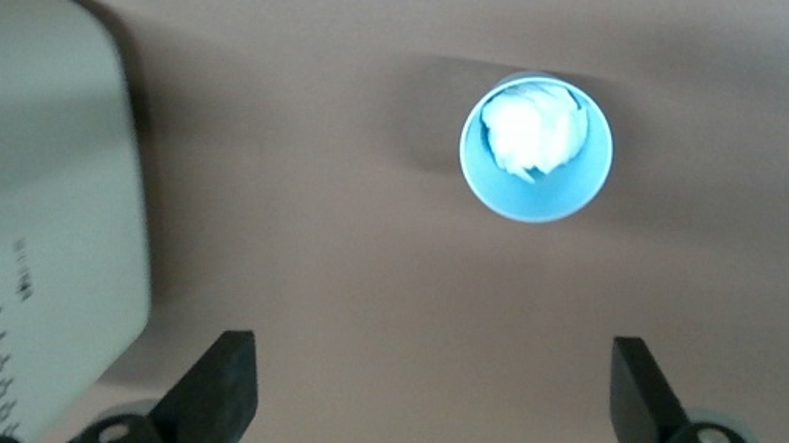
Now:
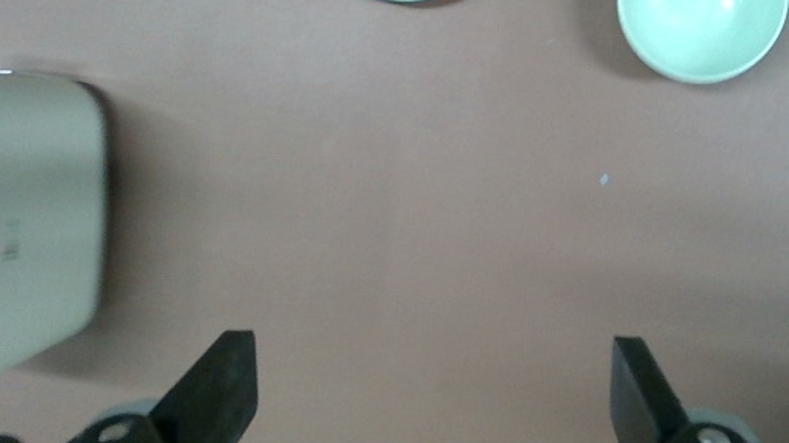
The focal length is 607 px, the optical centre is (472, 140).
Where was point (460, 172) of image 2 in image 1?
[660, 113]
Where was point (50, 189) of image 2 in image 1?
[62, 178]
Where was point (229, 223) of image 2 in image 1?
[322, 194]
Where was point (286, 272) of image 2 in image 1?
[406, 255]
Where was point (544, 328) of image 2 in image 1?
[763, 314]
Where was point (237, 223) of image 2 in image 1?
[333, 194]
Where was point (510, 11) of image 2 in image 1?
out of view
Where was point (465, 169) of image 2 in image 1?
[667, 108]
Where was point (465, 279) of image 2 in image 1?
[659, 258]
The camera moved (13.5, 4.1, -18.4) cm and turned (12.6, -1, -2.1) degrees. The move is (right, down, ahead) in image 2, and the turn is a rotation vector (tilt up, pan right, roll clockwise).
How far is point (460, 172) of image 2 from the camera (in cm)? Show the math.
In image 1: (660, 113)
Lens distortion: small
With the camera's turn undone = (660, 113) rotated by (-12.6, 1, 2.1) degrees = (673, 255)
Disparity in x = 673 - 460 = 213 px
Pixels from centre = 673 - 472 = 201 px
Depth = (focal length * move right - pixels from centre * move ahead) / disparity = (607 * 13.5 - 201 * (-18.4)) / 213 = (8194.5 - (-3698.4)) / 213 = 11892.9 / 213 = 55.8 cm
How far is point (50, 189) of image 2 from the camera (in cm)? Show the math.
In image 1: (62, 178)
Lens distortion: small
With the camera's turn undone = (62, 178) rotated by (-12.6, 1, 2.1) degrees = (59, 299)
Disparity in y = 299 - 189 = 110 px
Pixels from centre = 299 - 140 = 159 px
Depth = (focal length * move down - pixels from centre * move ahead) / disparity = (607 * 4.1 - 159 * (-18.4)) / 110 = (2488.7 - (-2925.6)) / 110 = 5414.3 / 110 = 49.2 cm
